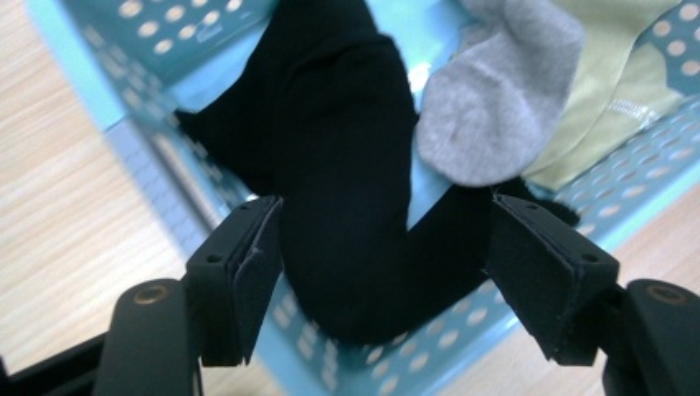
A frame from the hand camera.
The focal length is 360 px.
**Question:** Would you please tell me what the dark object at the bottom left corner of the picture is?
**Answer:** It is one of the gripper's black fingers.

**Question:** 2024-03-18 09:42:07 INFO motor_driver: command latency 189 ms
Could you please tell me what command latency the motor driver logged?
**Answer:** The motor driver logged a command latency of 189 ms.

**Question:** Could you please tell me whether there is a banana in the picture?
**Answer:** No, there is no banana in the picture.

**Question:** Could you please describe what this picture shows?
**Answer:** A two-fingered gripper is held over a blue perforated basket containing black, grey and yellow-green fabric items that look like socks, on a light wood-grain surface.

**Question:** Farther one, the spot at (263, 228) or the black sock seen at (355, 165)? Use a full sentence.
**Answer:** Comparing the black sock seen at (355, 165) and the spot at (263, 228), the more distant object is the black sock seen at (355, 165).

